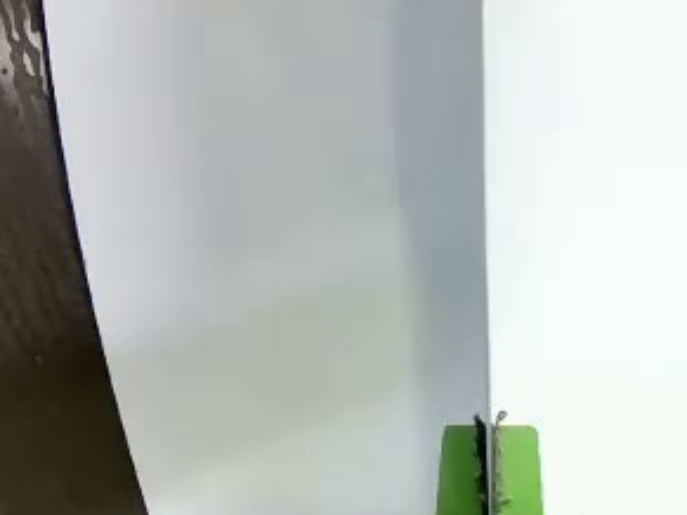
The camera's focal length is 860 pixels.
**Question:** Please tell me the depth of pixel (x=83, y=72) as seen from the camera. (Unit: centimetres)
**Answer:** 13.4 centimetres

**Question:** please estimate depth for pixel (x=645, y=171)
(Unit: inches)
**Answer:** 8.7 inches

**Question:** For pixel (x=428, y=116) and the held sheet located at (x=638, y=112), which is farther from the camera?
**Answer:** the held sheet located at (x=638, y=112)

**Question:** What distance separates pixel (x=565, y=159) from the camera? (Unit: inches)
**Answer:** 8.0 inches

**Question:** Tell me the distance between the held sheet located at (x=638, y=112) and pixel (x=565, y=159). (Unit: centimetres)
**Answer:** 2.9 centimetres

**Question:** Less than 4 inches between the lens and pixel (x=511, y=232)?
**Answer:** nope

